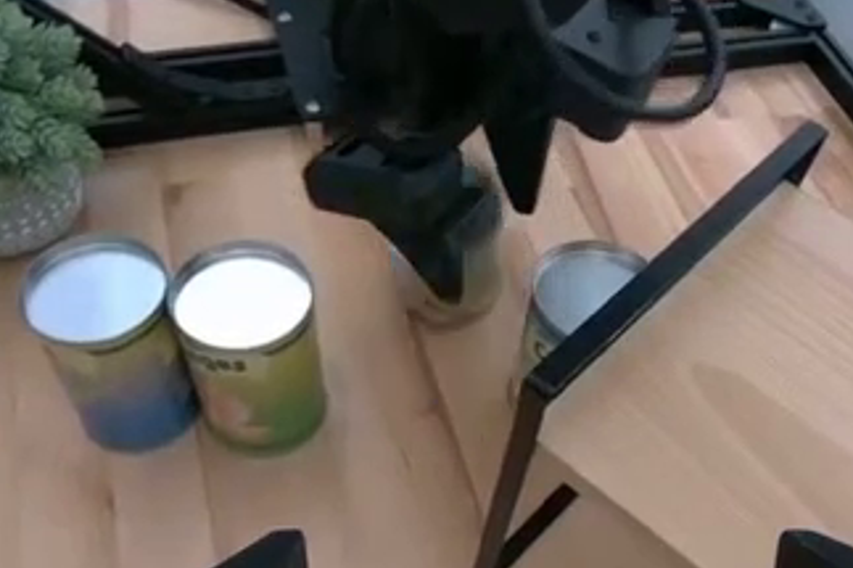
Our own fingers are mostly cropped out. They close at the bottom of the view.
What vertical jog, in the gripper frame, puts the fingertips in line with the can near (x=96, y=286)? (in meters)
Down: 0.029 meters.
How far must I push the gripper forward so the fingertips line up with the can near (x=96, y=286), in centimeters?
~29.9 centimeters.
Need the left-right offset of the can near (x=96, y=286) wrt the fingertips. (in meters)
Left: 0.188 meters.
